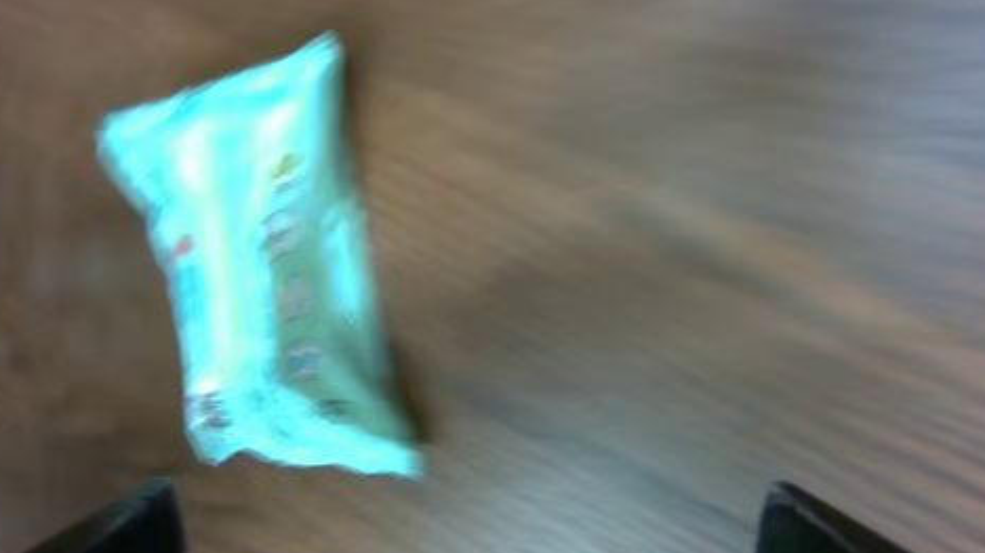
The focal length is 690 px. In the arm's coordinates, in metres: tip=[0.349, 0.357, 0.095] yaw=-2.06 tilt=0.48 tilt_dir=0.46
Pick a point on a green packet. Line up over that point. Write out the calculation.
Green packet: at (224, 156)
Where the gripper would land: (611, 344)
Error right in the image ≈ -0.103 m
Error up in the image ≈ 0.051 m
Image right, in the arm's axes = (cos(yaw), sin(yaw)) = (cos(-2.06), sin(-2.06)) = (-0.470, -0.883)
Image up, in the arm's axes = (-sin(yaw), cos(yaw)) = (0.883, -0.470)
Move = error right × image right + error up × image up = -0.103 × (-0.470, -0.883) + 0.051 × (0.883, -0.470) = (0.093, 0.067) m
Goal = tip + move = (0.349, 0.357) + (0.093, 0.067) = (0.442, 0.424) m
Length of the move = √(0.093² + 0.067²) = 0.115 m
Lined up before moving (within 0.02 m)? 0.115 ≥ 0.02, so no
